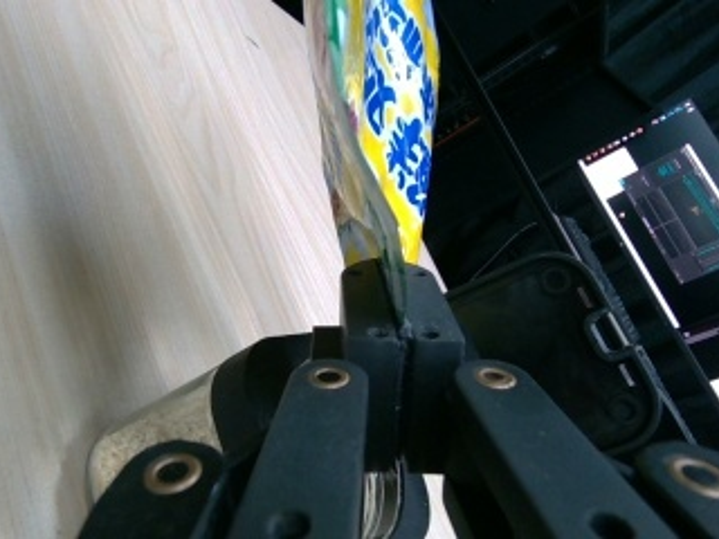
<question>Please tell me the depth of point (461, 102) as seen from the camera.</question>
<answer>2.08 m.</answer>
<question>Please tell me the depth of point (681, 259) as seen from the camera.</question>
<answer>1.58 m.</answer>
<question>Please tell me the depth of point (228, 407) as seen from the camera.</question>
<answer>0.11 m.</answer>
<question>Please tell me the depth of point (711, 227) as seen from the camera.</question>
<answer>1.55 m.</answer>
